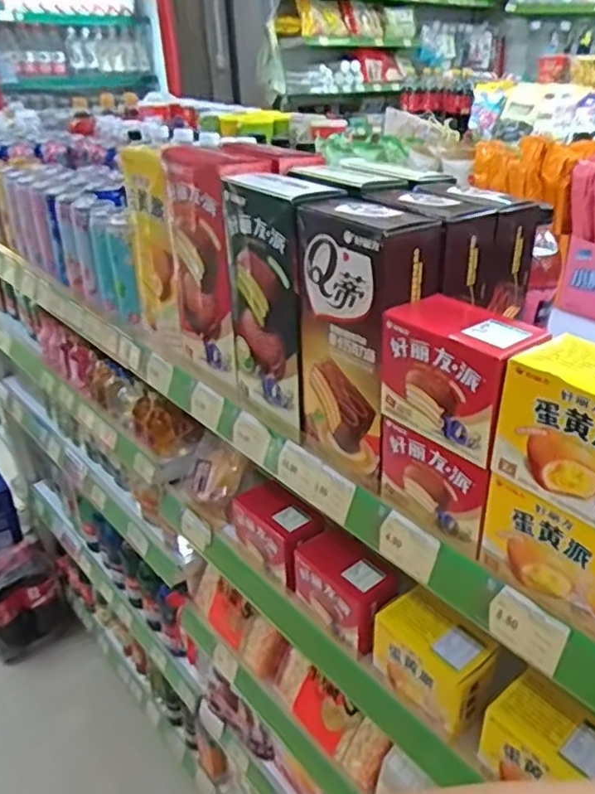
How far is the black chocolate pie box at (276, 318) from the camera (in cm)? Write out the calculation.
Endpoints: (292, 176), (248, 397)
Real size ≈ 21.5 cm
Size in pixels = √((292 - 248)² + (397 - 176)²) = 225 px
Focal length ≈ 630 px
Distance from the camera = focal length · real size / size in pixels = 630 · 21.5 / 225 = 60.2 cm
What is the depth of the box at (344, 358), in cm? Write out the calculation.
Endpoints: (368, 202), (368, 483)
Real size ≈ 24.1 cm
Size in pixels = 483 - 202 = 281 px
Distance from the camera = focal length · real size / size in pixels = 630 · 24.1 / 281 = 54.0 cm
